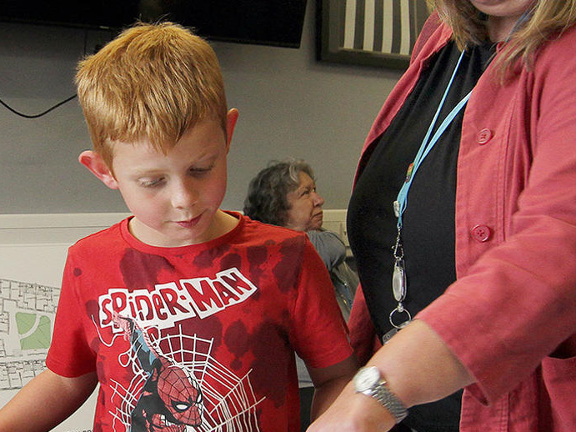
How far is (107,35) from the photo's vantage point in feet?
9.37

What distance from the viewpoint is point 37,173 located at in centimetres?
276

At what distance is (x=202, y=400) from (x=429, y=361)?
0.40m

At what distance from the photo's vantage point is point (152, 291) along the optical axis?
107cm

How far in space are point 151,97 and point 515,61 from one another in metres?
0.41

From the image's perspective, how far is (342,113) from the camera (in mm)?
3632

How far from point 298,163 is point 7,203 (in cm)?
105

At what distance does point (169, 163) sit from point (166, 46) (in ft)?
0.58

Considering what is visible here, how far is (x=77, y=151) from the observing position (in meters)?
2.85

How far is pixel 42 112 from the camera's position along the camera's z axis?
2750mm

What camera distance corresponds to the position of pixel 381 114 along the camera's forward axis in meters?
1.21

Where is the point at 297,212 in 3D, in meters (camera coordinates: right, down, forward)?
(0.03, -0.01, 3.05)

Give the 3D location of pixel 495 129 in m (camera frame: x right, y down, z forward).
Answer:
(0.23, -0.10, 0.97)

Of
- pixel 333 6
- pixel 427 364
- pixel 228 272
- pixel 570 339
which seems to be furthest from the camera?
pixel 333 6

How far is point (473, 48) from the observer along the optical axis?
112cm

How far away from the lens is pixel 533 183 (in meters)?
0.84

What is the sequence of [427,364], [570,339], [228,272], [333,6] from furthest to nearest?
1. [333,6]
2. [228,272]
3. [570,339]
4. [427,364]

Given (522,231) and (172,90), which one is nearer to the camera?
(522,231)

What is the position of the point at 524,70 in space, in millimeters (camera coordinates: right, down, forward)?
(252, -156, 946)

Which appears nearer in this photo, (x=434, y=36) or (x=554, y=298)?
(x=554, y=298)

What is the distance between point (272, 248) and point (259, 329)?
117 mm

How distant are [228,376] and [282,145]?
2424mm

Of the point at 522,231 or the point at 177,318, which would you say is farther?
the point at 177,318
